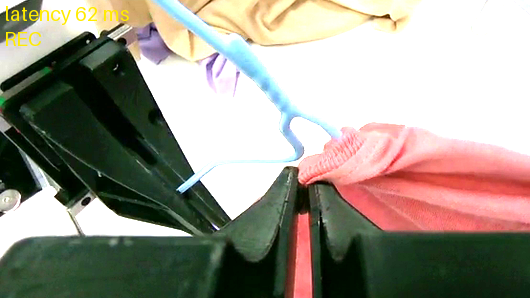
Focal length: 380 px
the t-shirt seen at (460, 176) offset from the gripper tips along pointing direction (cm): 1.4
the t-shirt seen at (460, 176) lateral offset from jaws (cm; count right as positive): +7.4
